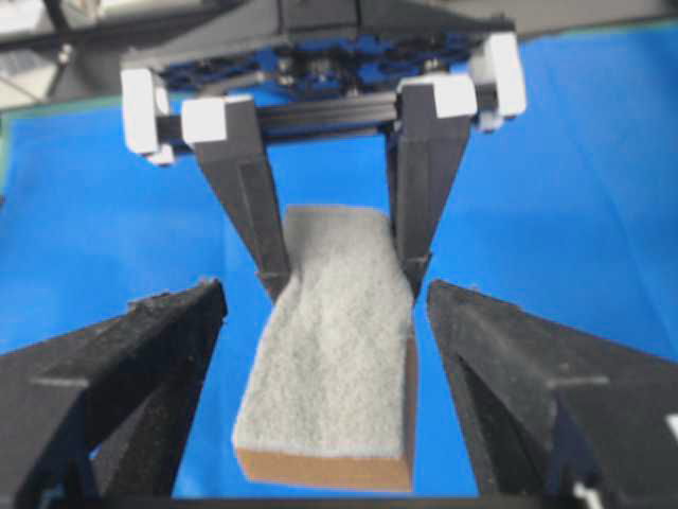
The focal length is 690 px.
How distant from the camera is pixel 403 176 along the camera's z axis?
0.898ft

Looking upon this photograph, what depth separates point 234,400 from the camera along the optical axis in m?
0.419

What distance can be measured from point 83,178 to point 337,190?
0.720 feet

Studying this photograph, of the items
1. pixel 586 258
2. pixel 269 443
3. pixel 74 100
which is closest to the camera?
pixel 269 443

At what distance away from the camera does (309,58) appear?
28.3cm

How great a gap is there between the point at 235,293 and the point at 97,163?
21.0cm

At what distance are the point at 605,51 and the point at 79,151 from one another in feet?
1.589

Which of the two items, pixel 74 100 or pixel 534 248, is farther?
pixel 74 100

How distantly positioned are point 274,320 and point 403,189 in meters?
0.073

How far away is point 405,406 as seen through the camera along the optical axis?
0.237 meters

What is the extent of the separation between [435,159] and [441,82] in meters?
0.031

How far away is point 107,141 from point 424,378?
0.371 meters

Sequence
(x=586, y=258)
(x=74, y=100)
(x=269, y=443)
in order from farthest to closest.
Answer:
(x=74, y=100) > (x=586, y=258) > (x=269, y=443)

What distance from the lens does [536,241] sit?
1.580ft

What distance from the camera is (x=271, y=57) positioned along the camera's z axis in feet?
0.912

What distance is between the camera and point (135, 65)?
0.275 meters

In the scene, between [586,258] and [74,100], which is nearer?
[586,258]

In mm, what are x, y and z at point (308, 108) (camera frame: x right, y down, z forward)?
(-10, -64, 284)

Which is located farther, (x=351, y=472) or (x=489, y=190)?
(x=489, y=190)

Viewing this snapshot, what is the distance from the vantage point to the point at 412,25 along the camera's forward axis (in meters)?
0.278

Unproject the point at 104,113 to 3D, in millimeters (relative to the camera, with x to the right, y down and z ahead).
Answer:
(-215, -141, 645)

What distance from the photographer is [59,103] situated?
26.59 inches

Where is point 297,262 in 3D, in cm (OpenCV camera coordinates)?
(-1.5, -0.1, 28.5)
